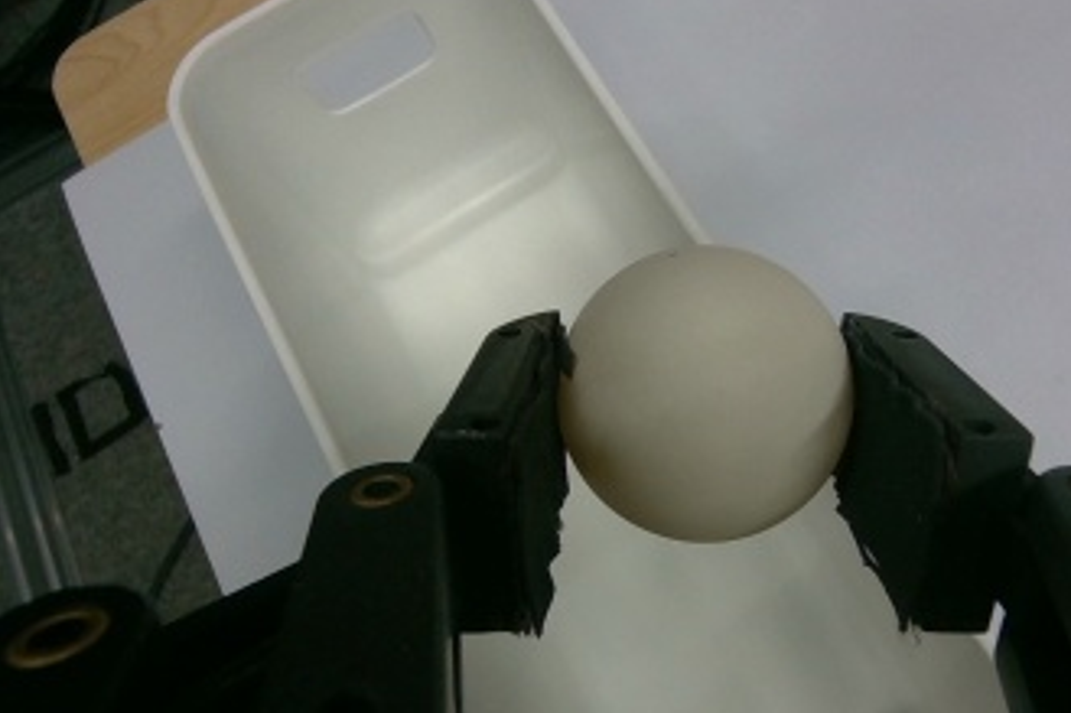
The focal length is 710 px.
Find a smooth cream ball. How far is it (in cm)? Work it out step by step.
Pixel: (704, 392)
Edges: (561, 392), (851, 392)
Apparent span = 851 − 561 = 290 px
Real span ≈ 3.8 cm
Depth = focal length × real span ÷ apparent span = 710 × 3.8 ÷ 290 = 9.3 cm
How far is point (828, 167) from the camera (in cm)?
25.6
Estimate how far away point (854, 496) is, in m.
0.095
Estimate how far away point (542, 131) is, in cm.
26.3
